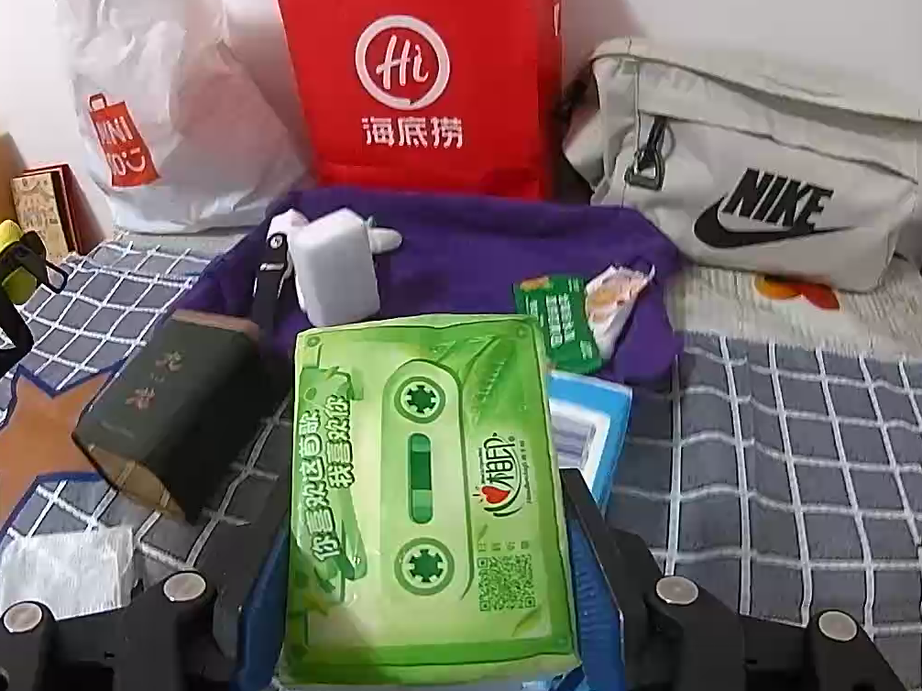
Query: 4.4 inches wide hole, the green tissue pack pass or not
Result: Yes
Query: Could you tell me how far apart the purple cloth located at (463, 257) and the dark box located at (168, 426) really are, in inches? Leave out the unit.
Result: 11.1
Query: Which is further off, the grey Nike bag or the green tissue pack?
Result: grey Nike bag
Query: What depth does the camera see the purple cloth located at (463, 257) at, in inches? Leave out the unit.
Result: 18.7
